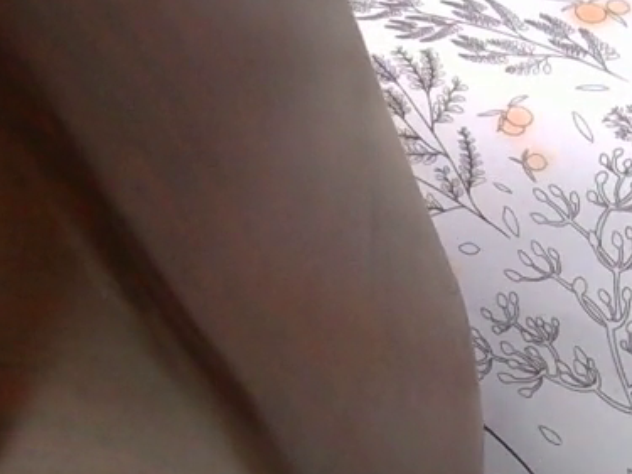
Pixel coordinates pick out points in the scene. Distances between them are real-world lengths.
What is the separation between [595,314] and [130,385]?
17.8cm

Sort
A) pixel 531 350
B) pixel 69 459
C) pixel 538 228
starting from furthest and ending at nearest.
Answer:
1. pixel 538 228
2. pixel 531 350
3. pixel 69 459

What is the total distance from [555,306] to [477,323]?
0.94 inches

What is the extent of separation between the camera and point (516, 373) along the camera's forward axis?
0.208 meters

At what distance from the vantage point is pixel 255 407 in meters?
0.075

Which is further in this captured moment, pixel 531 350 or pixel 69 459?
pixel 531 350

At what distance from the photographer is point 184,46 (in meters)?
0.066

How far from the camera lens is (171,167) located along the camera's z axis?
6.2 cm

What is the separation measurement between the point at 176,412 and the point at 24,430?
0.018 meters

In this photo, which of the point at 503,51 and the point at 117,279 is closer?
the point at 117,279

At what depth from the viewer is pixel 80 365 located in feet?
0.218

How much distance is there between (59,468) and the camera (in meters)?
0.081

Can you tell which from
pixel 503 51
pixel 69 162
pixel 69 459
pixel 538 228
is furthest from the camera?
pixel 503 51

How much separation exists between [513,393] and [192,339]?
15.8 centimetres

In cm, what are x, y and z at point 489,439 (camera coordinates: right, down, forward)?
(4.7, 5.5, 19.8)

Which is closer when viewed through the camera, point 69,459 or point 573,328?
point 69,459

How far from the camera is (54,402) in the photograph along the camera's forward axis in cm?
7.1

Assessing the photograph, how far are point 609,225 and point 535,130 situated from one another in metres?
0.043

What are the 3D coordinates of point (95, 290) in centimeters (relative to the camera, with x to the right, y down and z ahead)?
(-1.8, 0.4, 5.9)

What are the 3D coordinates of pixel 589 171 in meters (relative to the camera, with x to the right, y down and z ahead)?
(0.090, -0.022, 0.243)

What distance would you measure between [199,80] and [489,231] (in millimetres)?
178

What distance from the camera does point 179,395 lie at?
0.069m

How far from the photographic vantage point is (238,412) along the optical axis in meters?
0.073
